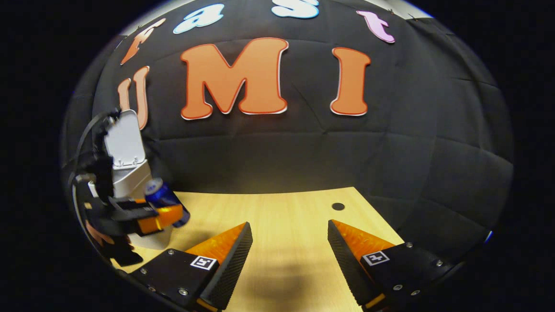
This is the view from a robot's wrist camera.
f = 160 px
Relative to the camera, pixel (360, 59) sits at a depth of 16.5 inches.
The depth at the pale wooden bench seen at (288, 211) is 23.7 inches.
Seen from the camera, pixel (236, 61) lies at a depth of 16.7 inches.
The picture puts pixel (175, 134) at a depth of 20.6 inches.
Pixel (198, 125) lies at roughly 20.9 inches from the camera.
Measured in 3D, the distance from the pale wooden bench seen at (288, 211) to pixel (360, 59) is 31.0 inches.
